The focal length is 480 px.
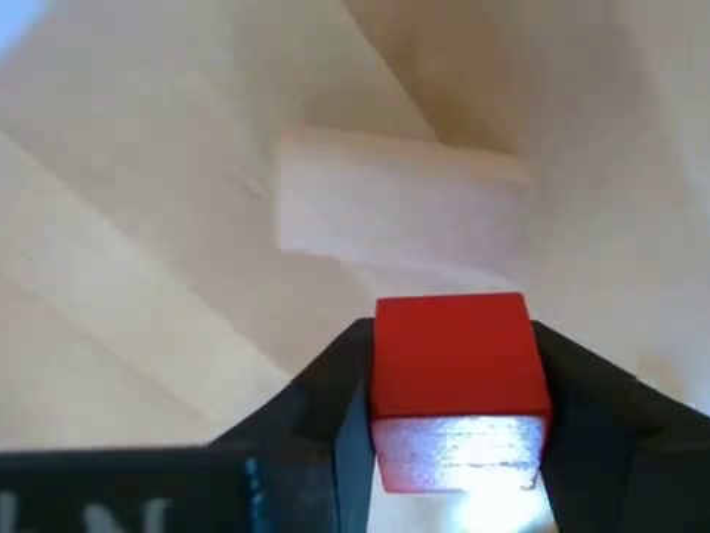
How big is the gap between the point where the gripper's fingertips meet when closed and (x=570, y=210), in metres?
0.05

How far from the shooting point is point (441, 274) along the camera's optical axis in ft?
0.47

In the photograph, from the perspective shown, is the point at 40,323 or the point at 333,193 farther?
the point at 40,323

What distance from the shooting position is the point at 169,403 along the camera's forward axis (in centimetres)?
19.7

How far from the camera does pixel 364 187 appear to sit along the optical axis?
0.415 feet

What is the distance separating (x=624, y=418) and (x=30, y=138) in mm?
152

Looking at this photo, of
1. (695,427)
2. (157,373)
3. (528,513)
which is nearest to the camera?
(695,427)

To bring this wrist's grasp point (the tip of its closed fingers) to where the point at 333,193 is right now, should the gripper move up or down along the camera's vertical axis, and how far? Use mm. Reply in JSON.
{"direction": "up", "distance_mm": 38}

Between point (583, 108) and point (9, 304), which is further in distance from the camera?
point (9, 304)

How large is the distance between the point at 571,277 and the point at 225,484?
0.412ft

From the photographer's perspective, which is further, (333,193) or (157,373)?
(157,373)

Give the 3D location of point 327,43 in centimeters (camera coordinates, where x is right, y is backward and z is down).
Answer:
(-0.6, -10.9, -5.1)

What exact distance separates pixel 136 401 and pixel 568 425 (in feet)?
0.58

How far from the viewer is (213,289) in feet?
0.52

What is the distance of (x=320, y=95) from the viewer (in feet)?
0.38

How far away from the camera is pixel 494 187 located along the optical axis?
0.405 feet

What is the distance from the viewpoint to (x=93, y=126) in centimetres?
13.0

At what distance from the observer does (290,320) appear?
16.2 cm

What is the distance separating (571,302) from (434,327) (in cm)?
7.2

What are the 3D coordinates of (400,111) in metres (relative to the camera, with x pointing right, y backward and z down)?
(0.011, -0.116, -0.038)

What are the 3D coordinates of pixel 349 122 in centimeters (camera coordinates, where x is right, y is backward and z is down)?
(-0.1, -11.9, -3.6)

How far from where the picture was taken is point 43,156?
13.7 centimetres

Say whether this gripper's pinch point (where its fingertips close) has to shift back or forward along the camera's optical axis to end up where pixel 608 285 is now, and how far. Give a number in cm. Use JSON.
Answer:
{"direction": "forward", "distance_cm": 2.9}

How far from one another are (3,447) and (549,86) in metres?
0.27

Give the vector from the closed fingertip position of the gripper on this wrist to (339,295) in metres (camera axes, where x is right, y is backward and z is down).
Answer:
(-0.025, -0.045, -0.009)

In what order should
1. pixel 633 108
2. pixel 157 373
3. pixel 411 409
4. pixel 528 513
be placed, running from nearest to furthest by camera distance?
pixel 411 409, pixel 633 108, pixel 157 373, pixel 528 513
